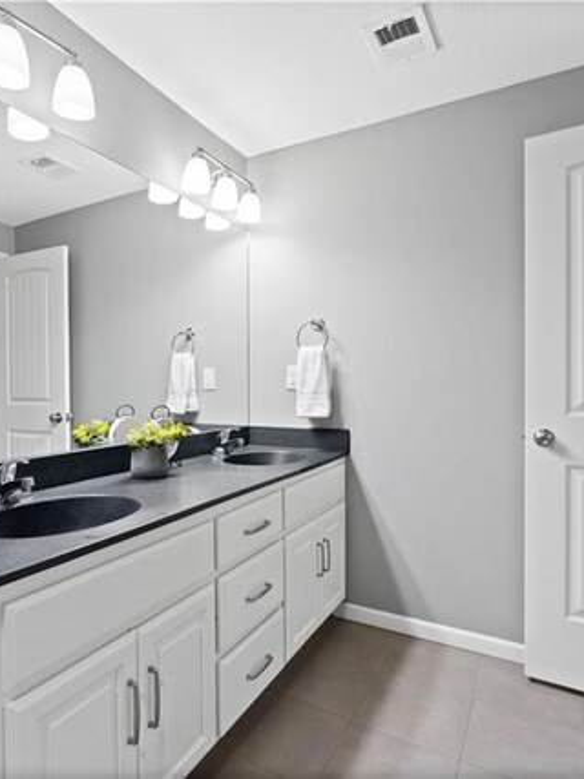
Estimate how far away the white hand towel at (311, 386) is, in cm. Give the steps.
Edge pixels: (313, 345), (313, 419)
Real size: about 34.1 cm
Size in the image = 419 - 345 = 74 px
Focal length: about 500 px
Distance = focal length * real size / size in the image = 500 * 34.1 / 74 = 230.4 cm
